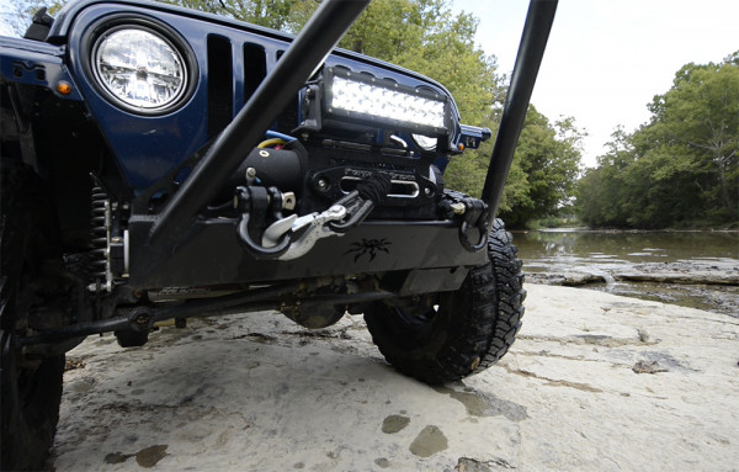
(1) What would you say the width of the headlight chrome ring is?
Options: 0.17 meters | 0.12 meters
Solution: 0.17 meters
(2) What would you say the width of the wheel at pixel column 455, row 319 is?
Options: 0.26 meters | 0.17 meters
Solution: 0.26 meters
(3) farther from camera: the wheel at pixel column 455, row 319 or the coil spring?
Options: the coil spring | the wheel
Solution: the wheel
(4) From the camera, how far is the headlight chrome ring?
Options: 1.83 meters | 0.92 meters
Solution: 0.92 meters
